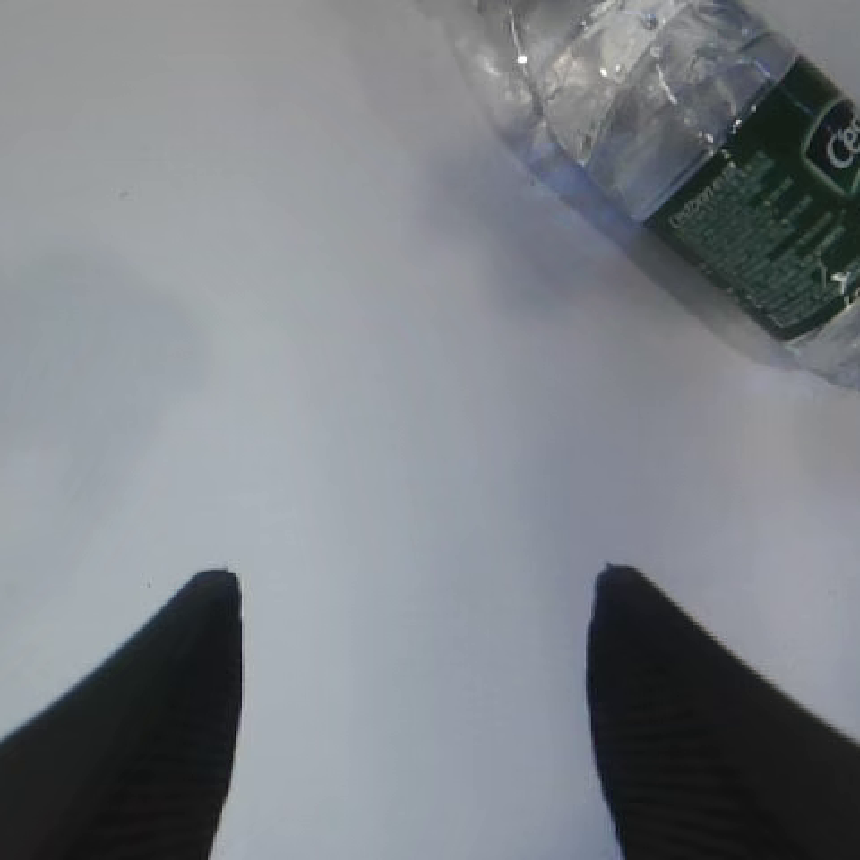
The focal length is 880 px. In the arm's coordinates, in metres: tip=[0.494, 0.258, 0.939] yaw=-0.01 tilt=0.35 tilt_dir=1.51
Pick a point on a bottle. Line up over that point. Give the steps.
Bottle: at (710, 133)
Where the gripper would land: (397, 489)
Error right in the image ≈ 0.080 m
Error up in the image ≈ 0.101 m
Image right, in the arm's axes = (cos(yaw), sin(yaw)) = (cos(-0.01), sin(-0.01)) = (1.000, -0.010)
Image up, in the arm's axes = (-sin(yaw), cos(yaw)) = (0.010, 1.000)
Move = error right * image right + error up * image up = 0.080 * (1.000, -0.010) + 0.101 * (0.010, 1.000) = (0.081, 0.100) m
Target = tip + move = (0.494, 0.258) + (0.081, 0.100) = (0.575, 0.358) m
Distance to move = sqrt(0.081^2 + 0.100^2) = 0.129 m
Lined up already (within 0.02 m)? 0.129 >= 0.02, so no
